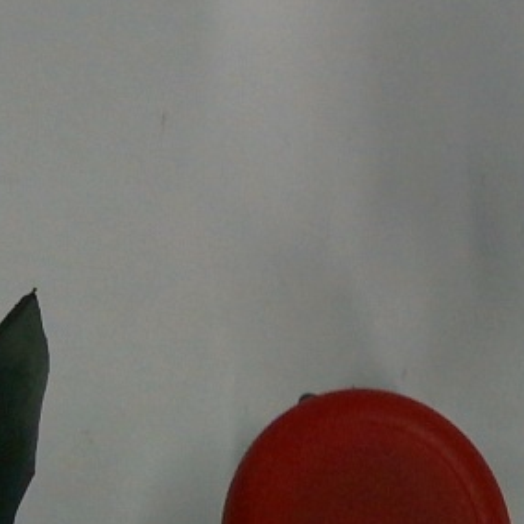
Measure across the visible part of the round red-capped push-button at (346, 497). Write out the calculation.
Real span ~ 3.7 cm
Endpoints: (227, 497), (502, 497)
Apparent span = 502 - 227 = 275 px
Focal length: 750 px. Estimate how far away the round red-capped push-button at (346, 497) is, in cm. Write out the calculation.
Distance = focal length * real span / apparent span = 750 * 3.7 / 275 = 10.1 cm
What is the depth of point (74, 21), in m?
0.224
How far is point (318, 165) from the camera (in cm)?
19.8
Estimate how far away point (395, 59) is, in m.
0.210
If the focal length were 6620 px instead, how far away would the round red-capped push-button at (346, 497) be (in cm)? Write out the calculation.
Distance = focal length * real span / apparent span = 6620 * 3.7 / 275 = 89.1 cm
